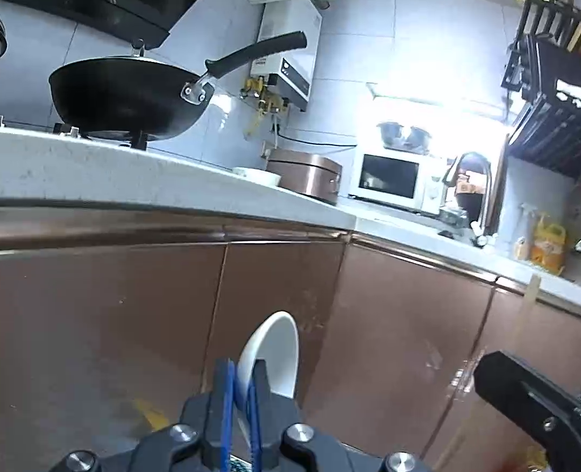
By my estimate, the spot at [224, 282] is 41.1 centimeters from the camera.
By my estimate, the spot at [325, 397] is 96.6 centimeters from the camera.
By my estimate, the spot at [309, 398] is 98.7 centimeters from the camera.
By my estimate, the spot at [341, 136] is 152.9 centimeters from the camera.
By my estimate, the spot at [374, 413] is 89.9 centimeters from the camera.
By my estimate, the spot at [297, 94] is 138.4 centimeters from the camera.
Relative to the camera, the spot at [188, 190] sits at a depth of 30.8 centimeters.
The direct distance between the spot at [188, 190] and the spot at [224, 282] works out to 14.7 centimeters.
